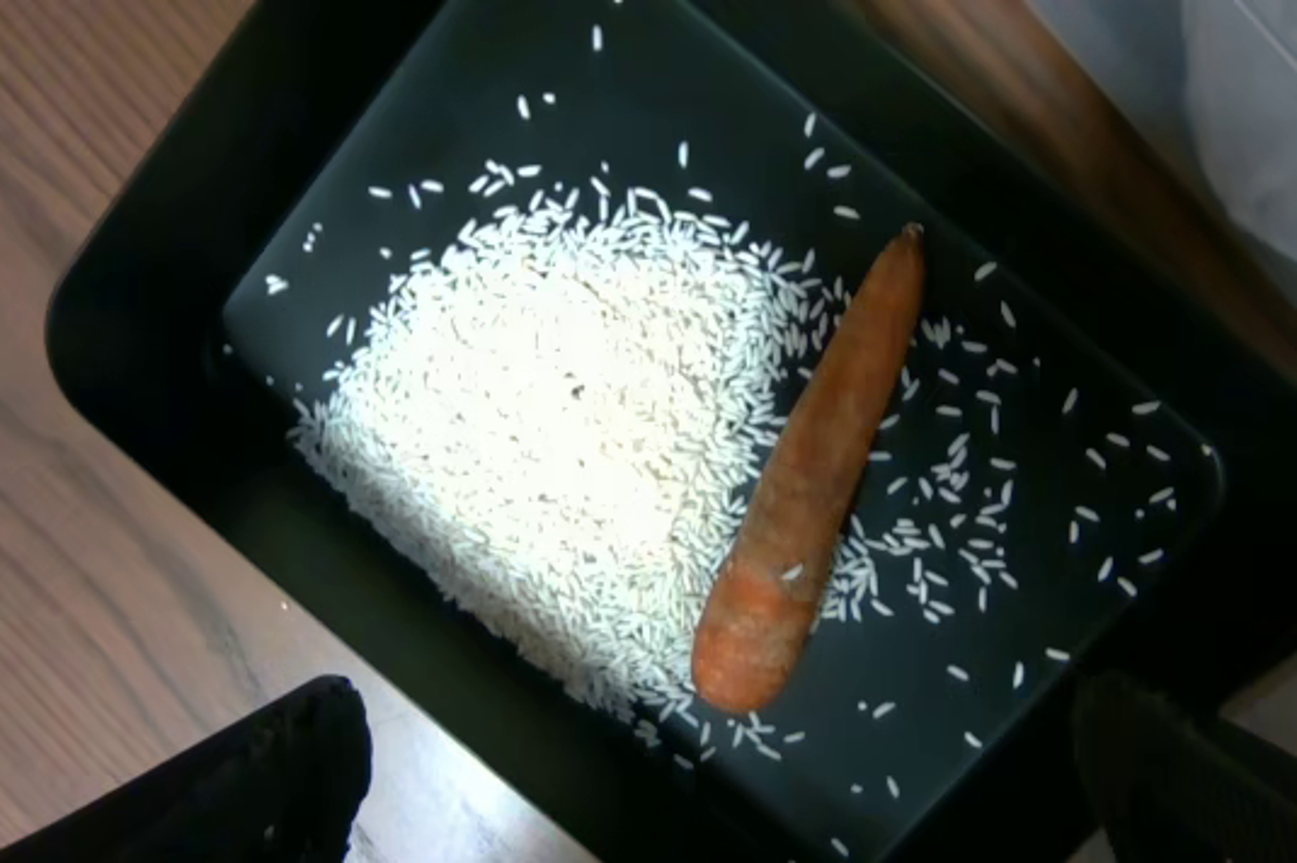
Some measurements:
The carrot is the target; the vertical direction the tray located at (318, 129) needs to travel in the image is down.
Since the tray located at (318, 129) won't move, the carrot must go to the left in the image to meet it.
